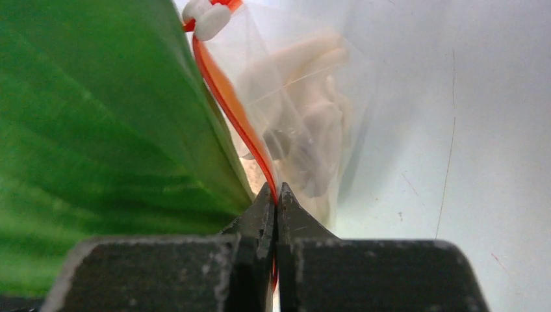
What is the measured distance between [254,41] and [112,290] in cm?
43.0

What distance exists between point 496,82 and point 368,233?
173 millimetres

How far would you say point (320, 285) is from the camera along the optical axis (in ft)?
0.105

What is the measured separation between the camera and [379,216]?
25.6 cm

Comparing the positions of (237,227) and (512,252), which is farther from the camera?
(512,252)

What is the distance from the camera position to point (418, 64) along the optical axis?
0.283 m

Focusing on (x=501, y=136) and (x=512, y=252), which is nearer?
(x=512, y=252)

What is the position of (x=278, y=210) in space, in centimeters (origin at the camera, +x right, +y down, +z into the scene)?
(0.0, 2.0, 10.7)

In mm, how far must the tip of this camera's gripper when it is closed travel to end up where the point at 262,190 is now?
22

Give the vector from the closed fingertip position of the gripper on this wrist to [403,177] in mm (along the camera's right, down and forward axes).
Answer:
(116, 1, 106)

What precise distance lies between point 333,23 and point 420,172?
22.6 centimetres

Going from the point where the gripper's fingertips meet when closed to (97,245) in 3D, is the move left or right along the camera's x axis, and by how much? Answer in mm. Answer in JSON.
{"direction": "left", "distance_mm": 23}

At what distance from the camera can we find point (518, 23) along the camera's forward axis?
247mm

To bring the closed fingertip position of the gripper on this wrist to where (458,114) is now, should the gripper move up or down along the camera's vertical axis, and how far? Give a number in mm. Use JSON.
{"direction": "up", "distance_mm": 55}

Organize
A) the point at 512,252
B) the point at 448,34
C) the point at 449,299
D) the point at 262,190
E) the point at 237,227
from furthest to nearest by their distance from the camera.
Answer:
the point at 448,34 > the point at 512,252 > the point at 262,190 > the point at 237,227 > the point at 449,299

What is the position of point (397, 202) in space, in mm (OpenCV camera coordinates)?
(109, 41, 251)

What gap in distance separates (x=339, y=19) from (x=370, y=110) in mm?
144

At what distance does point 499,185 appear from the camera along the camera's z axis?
217 millimetres

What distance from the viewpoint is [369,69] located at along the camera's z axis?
1.022ft

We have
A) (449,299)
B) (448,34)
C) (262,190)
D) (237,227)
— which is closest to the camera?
(449,299)

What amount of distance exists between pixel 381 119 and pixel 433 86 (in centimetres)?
5.6

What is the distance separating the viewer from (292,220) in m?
0.094

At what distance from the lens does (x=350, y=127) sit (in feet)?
0.989

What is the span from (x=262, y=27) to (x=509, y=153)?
0.358m

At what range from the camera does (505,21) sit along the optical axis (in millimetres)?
254

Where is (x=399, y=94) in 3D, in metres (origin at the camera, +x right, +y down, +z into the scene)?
(0.124, -0.064, 0.284)

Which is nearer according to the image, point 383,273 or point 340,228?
point 383,273
